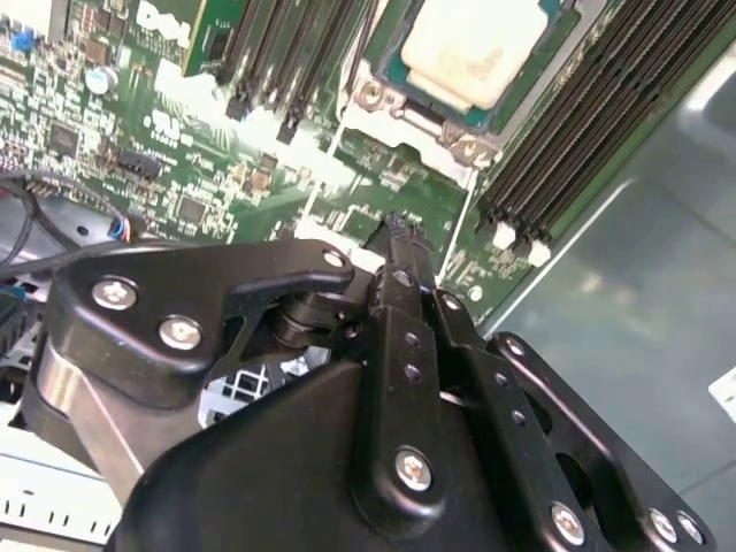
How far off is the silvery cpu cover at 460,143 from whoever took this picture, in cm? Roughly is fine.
about 19 cm

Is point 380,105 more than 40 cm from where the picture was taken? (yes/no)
no

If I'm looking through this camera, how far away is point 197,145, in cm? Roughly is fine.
about 19 cm

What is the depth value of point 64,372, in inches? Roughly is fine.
about 3 in

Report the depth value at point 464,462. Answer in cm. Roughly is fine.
about 8 cm

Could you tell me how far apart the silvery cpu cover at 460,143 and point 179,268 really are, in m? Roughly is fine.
about 0.14 m

